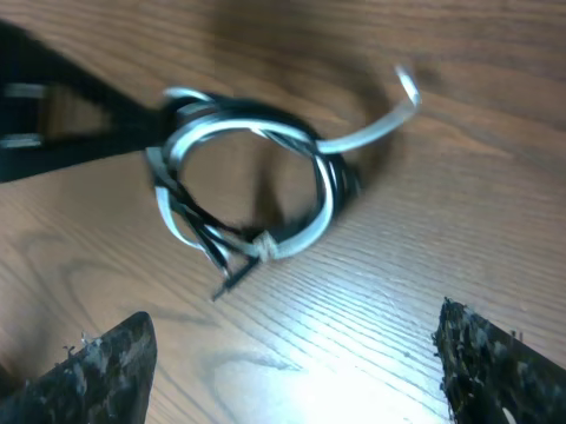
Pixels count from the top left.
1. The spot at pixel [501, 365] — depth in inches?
2.8
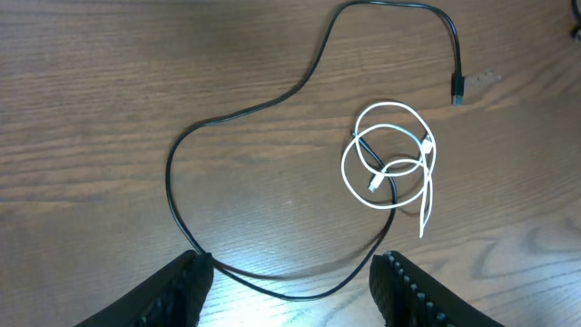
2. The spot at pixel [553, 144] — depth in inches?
17.1
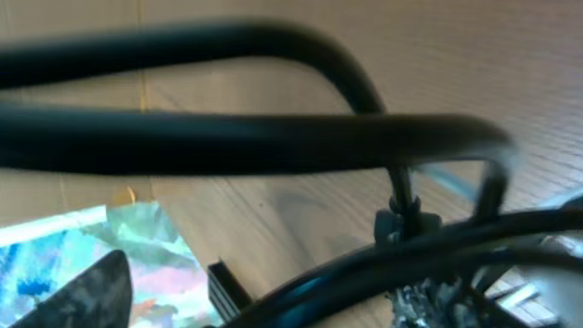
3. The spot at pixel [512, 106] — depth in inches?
8.3
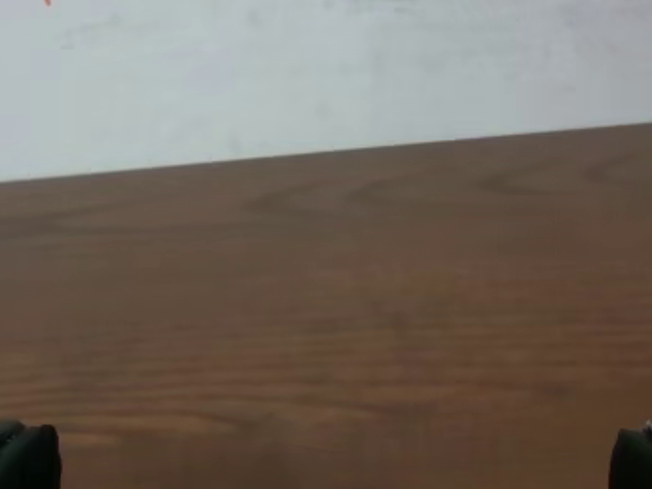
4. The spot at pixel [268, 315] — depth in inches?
15.6
